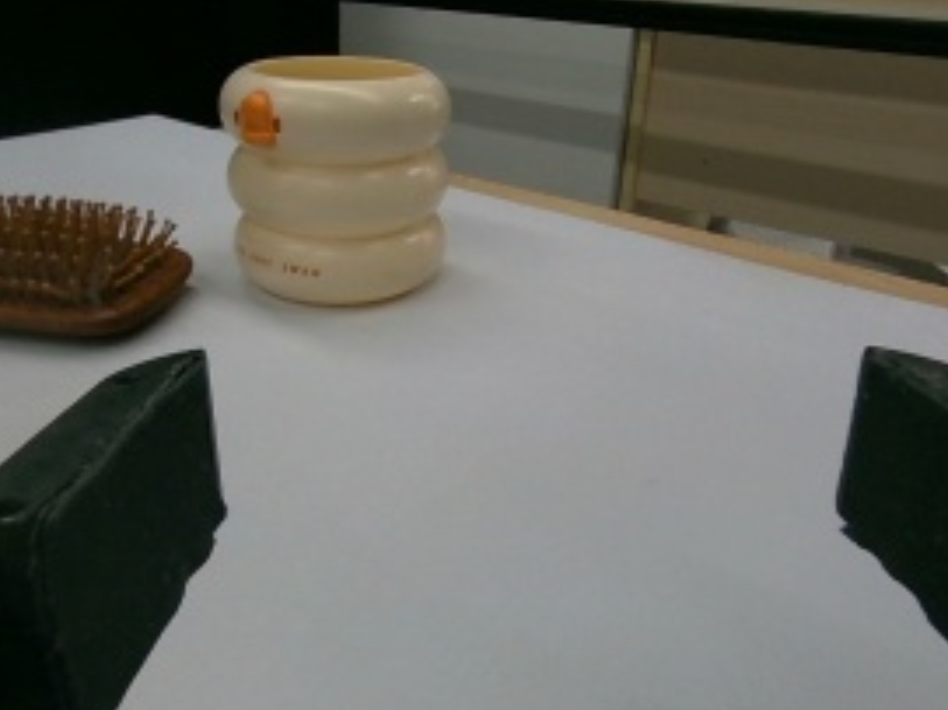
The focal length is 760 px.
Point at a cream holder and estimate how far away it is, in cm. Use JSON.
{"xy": [334, 120], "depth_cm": 31.0}
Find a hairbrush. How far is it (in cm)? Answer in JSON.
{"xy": [64, 267], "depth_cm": 31.5}
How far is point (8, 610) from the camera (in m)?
0.063
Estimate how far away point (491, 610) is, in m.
0.197
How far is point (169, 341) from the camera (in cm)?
32.0
